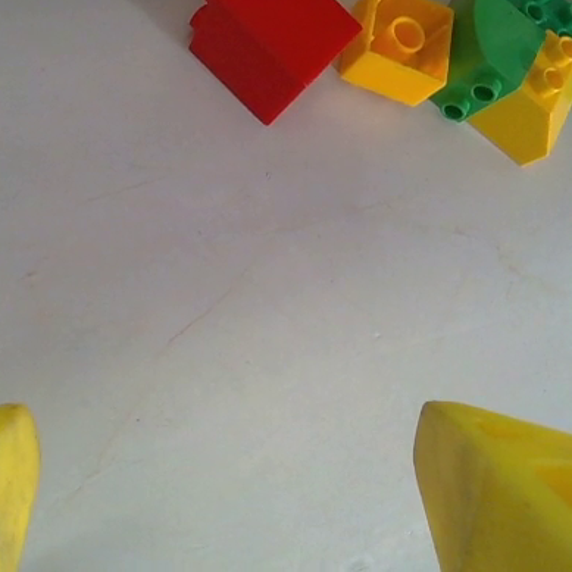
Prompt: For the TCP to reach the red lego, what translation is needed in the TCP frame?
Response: Right 0.6 inches, up 1.9 inches and forward 4.3 inches

